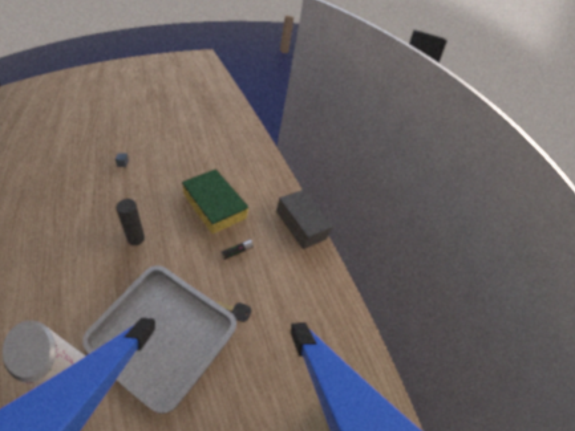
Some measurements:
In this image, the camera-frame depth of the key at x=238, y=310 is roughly 395 mm.
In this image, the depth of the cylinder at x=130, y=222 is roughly 384 mm.
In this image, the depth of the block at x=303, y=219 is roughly 482 mm.
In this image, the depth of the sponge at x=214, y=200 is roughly 478 mm.
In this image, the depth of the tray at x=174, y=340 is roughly 349 mm.
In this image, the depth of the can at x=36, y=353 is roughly 192 mm.
